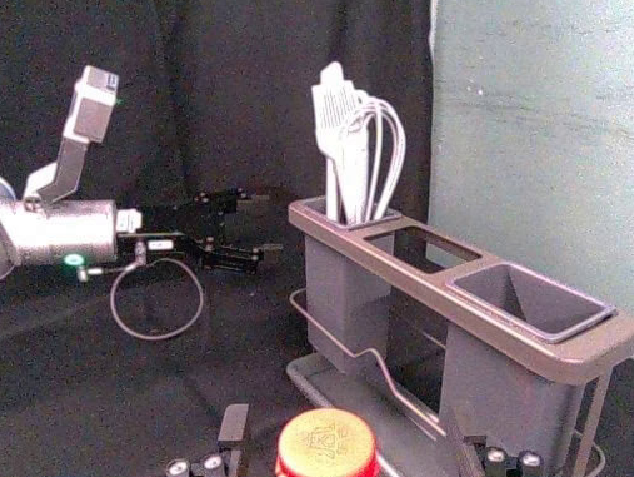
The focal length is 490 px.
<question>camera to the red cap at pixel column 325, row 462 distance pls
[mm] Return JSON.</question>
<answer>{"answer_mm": 138}</answer>
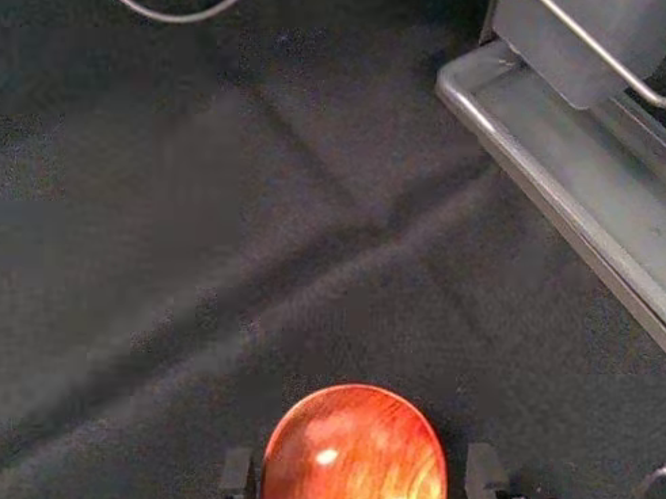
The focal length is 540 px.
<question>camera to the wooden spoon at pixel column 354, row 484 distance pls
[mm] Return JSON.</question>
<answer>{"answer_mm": 182}</answer>
